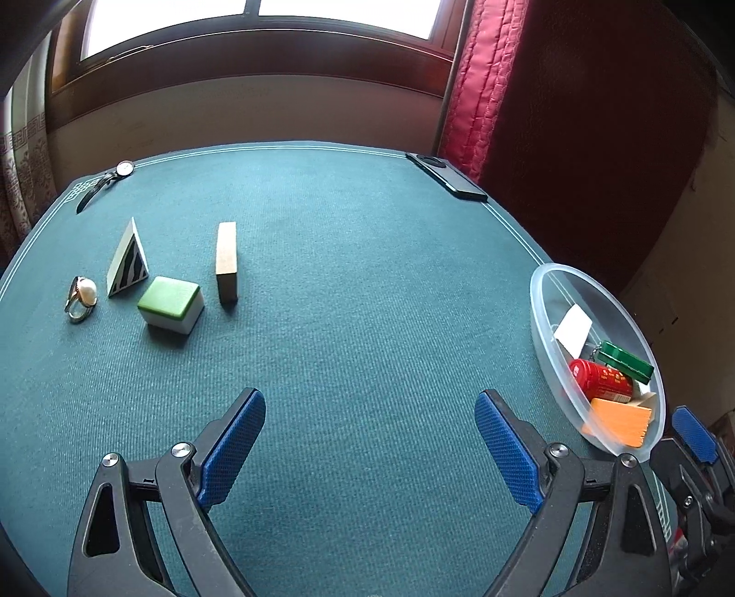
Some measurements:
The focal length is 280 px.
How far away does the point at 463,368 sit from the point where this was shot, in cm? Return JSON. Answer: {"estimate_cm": 18.6}
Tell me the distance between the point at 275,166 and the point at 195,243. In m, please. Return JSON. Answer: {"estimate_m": 0.185}
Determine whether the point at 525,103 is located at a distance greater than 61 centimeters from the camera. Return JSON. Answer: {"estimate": false}
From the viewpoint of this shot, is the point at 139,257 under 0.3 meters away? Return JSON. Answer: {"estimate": true}
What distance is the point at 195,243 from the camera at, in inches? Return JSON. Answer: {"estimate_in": 8.2}
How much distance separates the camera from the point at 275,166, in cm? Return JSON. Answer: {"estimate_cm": 33.1}
